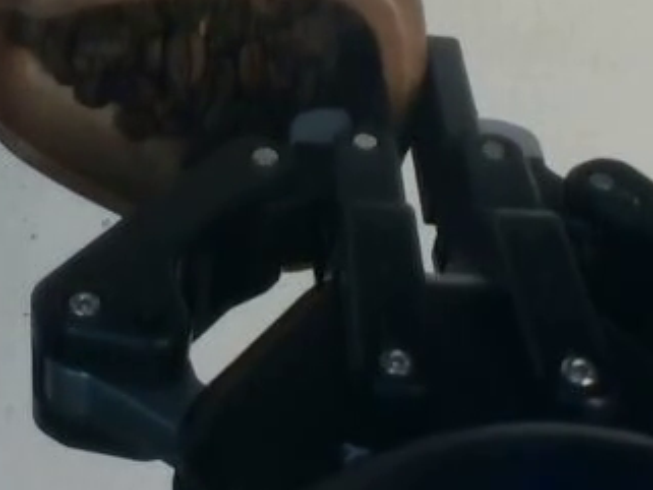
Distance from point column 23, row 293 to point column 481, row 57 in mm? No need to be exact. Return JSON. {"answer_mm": 200}
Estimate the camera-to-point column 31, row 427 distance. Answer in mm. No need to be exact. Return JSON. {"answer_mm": 515}
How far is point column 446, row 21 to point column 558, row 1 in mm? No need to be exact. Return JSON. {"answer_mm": 45}
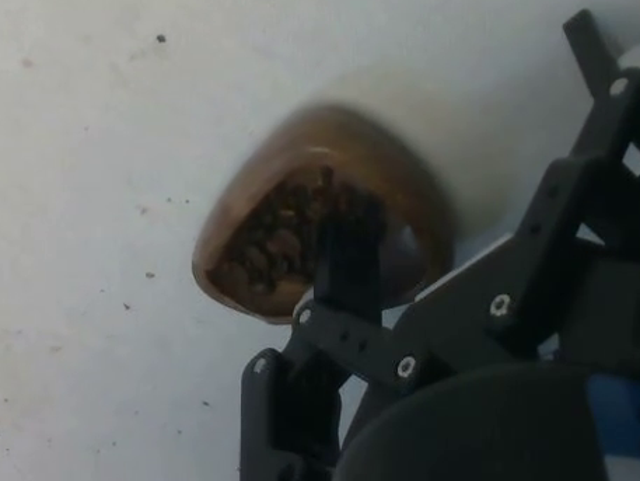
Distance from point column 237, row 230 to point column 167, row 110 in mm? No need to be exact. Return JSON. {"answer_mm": 44}
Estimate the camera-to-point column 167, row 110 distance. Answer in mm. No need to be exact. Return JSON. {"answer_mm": 276}
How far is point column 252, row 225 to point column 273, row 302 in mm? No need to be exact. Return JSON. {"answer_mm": 37}
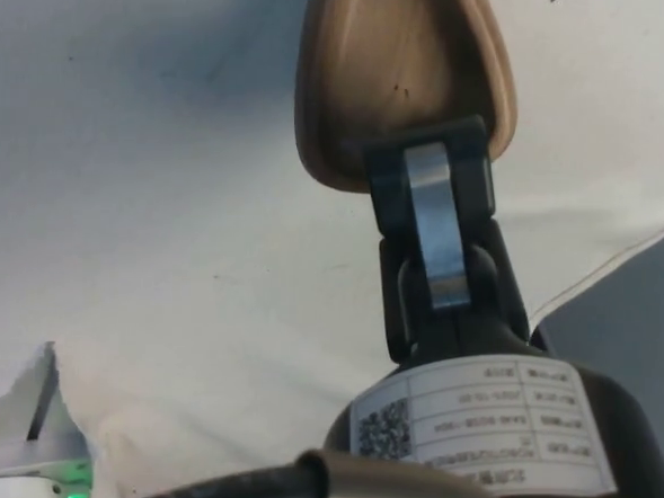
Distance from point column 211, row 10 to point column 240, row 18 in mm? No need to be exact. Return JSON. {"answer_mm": 11}
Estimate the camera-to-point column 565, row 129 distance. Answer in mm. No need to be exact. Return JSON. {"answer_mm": 374}
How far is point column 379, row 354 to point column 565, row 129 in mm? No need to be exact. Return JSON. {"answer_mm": 289}
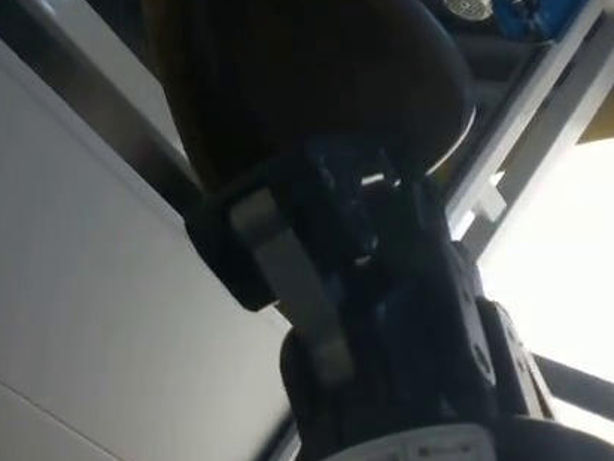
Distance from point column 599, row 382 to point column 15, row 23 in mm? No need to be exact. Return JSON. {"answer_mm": 1299}
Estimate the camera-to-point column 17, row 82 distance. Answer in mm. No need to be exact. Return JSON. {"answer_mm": 1250}
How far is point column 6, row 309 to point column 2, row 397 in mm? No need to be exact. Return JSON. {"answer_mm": 129}
